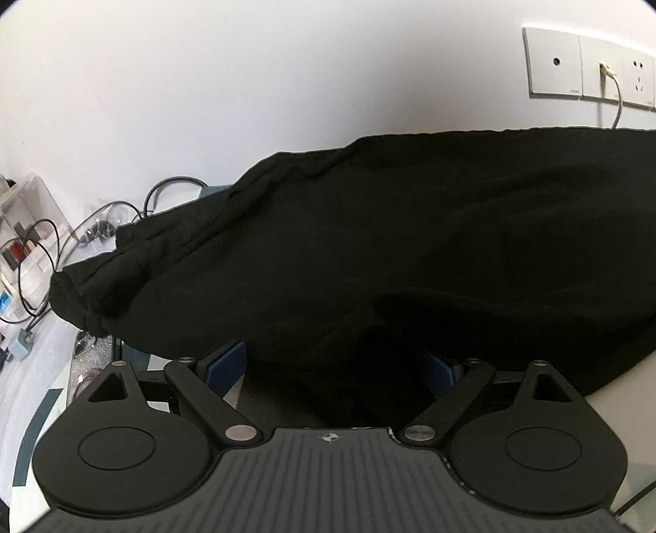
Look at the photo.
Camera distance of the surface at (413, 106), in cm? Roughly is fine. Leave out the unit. 33
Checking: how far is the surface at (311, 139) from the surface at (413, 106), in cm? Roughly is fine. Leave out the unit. 14
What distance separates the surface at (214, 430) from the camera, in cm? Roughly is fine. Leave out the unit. 6
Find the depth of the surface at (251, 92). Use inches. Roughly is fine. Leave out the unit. 13
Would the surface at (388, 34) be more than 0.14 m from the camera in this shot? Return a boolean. True
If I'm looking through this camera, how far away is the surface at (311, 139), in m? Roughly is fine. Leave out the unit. 0.37
